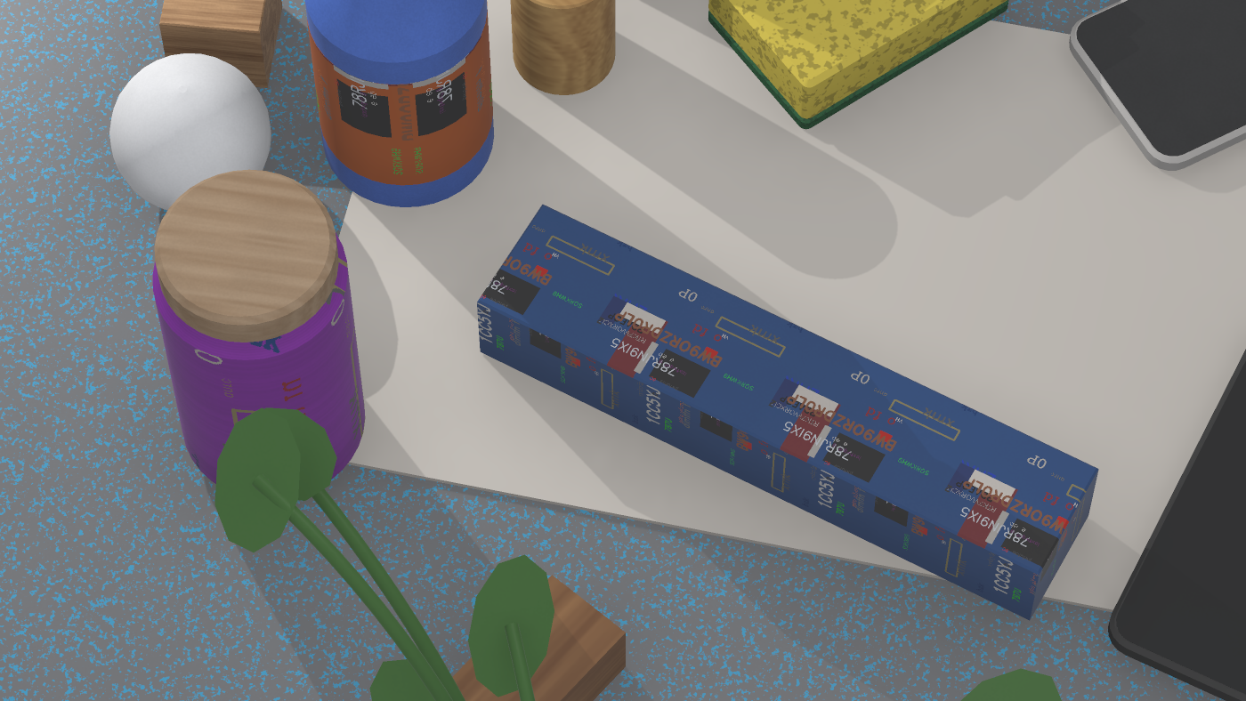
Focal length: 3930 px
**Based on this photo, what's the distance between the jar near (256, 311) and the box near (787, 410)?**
Approx. 0.19 metres

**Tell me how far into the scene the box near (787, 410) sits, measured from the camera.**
Approx. 1.32 metres

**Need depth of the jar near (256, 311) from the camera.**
Approx. 1.24 metres

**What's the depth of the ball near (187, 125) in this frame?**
Approx. 1.36 metres

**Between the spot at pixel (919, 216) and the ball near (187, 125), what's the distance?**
Approx. 0.26 metres

